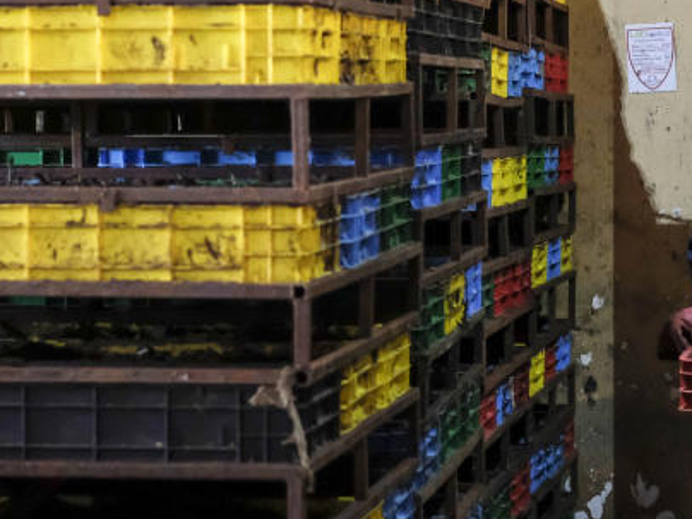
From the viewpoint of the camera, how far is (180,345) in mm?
5635

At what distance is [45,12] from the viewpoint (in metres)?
4.65

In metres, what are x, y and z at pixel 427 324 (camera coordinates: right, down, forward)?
(0.29, 0.23, 6.02)

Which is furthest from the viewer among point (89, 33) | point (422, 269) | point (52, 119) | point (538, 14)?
point (538, 14)

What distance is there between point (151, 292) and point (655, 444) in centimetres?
565

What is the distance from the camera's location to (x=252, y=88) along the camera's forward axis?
453cm

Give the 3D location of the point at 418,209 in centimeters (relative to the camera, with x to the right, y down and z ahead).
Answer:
(25, -17, 589)

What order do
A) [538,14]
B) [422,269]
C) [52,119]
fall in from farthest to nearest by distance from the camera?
1. [538,14]
2. [52,119]
3. [422,269]

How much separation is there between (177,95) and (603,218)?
5.50 metres

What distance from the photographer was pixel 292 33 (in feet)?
14.9

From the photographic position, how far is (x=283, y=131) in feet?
21.4

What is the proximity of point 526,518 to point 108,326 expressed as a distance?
3.09 metres

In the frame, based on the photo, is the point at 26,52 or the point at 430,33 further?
the point at 430,33

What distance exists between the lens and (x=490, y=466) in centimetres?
765

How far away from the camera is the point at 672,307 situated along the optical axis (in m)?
9.63

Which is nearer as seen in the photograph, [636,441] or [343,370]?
[343,370]

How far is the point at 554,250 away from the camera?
349 inches

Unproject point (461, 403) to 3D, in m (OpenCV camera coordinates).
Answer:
(0.45, 0.56, 6.63)

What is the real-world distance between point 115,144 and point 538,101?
123 inches

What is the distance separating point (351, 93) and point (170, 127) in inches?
94.4

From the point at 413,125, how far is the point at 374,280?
73 cm

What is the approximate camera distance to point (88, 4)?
4626 millimetres

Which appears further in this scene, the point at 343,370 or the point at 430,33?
the point at 430,33
